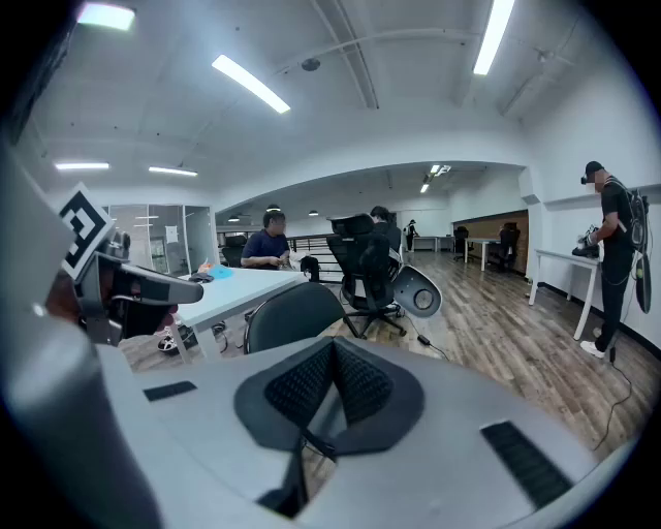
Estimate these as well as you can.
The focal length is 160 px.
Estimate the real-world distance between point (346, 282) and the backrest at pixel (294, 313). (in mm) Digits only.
1007
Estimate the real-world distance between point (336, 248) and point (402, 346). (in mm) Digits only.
1012
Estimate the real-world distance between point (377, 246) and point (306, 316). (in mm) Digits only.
730
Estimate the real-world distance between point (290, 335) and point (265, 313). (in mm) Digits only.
101
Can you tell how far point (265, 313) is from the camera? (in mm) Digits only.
389
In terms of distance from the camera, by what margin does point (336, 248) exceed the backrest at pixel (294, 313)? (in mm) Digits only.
767
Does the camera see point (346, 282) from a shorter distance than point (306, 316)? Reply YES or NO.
NO
